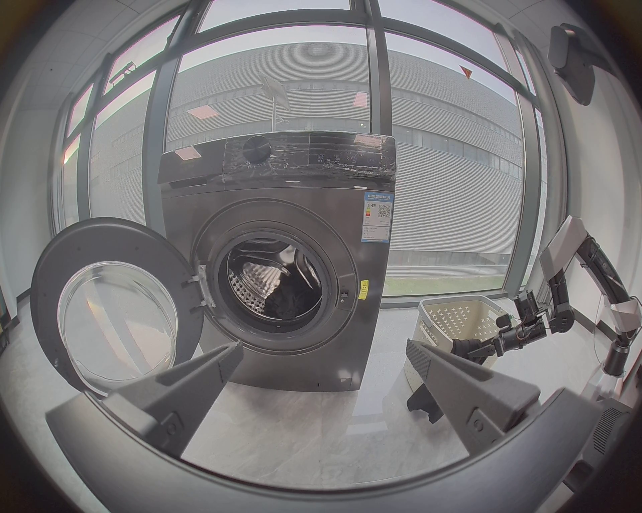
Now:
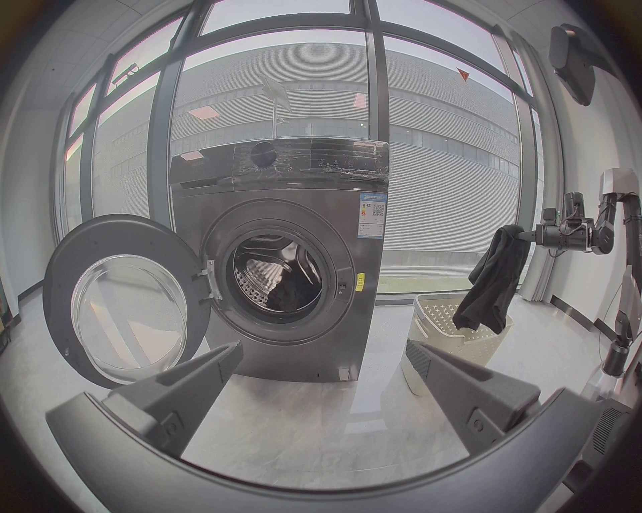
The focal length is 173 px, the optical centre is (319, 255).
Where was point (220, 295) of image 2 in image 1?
[213, 302]
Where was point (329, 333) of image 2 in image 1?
[329, 342]
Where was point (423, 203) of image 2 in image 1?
[425, 203]
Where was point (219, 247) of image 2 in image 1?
[211, 251]
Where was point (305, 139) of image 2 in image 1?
[303, 133]
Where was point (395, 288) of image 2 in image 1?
[395, 289]
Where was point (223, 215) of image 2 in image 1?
[215, 217]
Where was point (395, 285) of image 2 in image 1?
[395, 286]
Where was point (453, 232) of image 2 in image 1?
[455, 233]
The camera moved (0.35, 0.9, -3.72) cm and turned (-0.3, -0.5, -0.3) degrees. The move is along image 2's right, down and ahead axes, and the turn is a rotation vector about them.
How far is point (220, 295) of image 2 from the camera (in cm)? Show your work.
Same point in image 1: (213, 302)
Lens distortion: too large to triangulate
Depth ~ 48.7 cm
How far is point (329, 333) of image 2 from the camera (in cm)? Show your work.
Same point in image 1: (329, 342)
Lens distortion: small
Without the rotation = (329, 342) rotated by (0.3, 0.5, 0.3) degrees = (330, 341)
Disparity in y = 341 - 333 = 8 px, too small to triangulate
Depth ~ 51.7 cm
